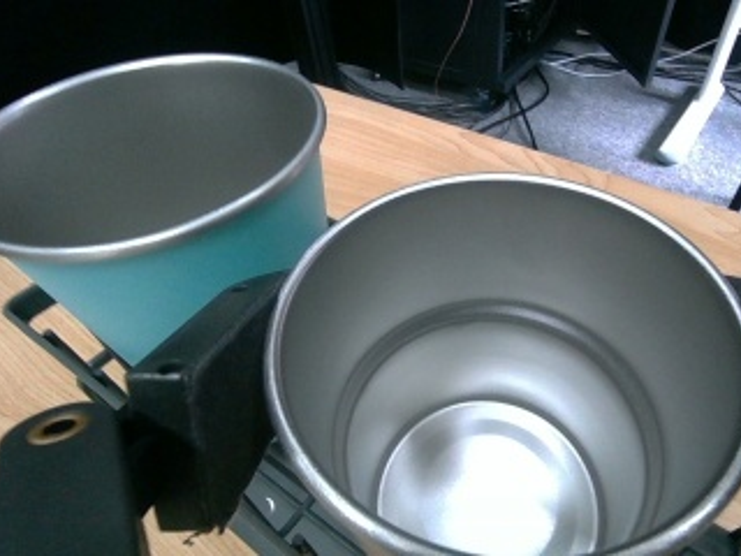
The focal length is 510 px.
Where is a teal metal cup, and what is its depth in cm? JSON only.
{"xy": [140, 177], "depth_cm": 15.7}
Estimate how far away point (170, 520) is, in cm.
6.6
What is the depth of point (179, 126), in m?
0.157
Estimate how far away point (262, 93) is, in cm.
15.0
